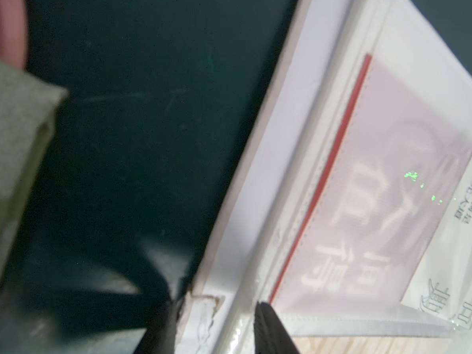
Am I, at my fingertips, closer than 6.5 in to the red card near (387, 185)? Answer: yes
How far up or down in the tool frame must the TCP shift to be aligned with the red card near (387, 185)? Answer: up: 1.2 in
